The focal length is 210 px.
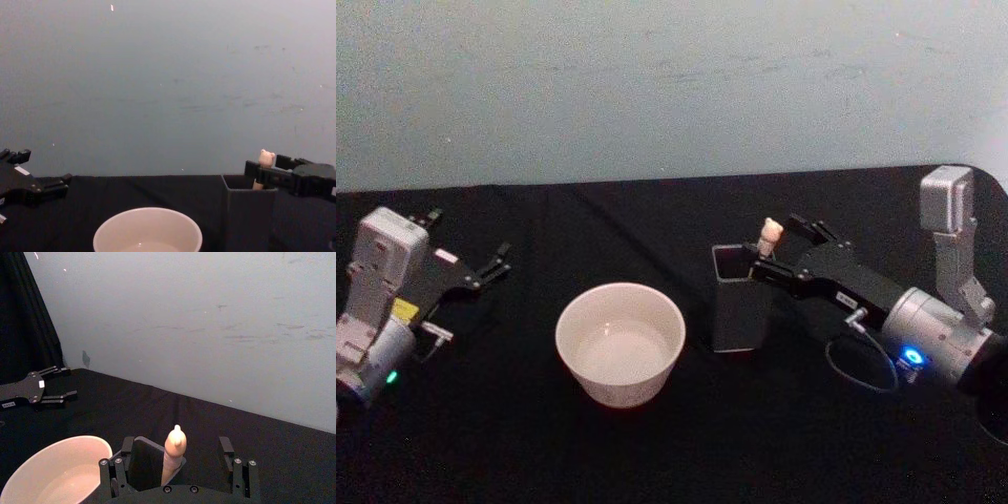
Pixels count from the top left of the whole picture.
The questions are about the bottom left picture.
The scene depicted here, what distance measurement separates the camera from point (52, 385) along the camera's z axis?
0.75 metres

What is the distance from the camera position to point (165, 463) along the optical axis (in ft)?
0.56

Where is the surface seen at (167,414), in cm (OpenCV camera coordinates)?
(0.1, 8.4, 47.1)

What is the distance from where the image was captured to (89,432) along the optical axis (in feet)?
1.52

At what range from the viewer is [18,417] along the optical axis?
571 millimetres

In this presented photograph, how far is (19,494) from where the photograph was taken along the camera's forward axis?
0.26 m

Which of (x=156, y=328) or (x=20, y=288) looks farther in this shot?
(x=20, y=288)

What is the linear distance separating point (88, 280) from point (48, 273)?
25.7 centimetres

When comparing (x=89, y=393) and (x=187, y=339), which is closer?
(x=187, y=339)

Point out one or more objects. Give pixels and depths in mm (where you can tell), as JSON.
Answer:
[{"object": "holder", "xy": [147, 454]}, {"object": "handle", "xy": [175, 454], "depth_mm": 157}]

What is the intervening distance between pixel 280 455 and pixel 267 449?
0.02 m

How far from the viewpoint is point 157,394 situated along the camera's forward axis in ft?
1.84

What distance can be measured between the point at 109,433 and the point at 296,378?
38.2 cm

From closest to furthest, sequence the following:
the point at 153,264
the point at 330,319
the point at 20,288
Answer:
the point at 330,319, the point at 153,264, the point at 20,288

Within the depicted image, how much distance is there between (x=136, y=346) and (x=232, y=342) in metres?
0.30

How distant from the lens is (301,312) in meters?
0.32

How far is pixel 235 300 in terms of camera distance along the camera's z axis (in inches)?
14.70

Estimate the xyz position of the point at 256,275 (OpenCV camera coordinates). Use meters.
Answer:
(0.147, -0.169, 0.336)
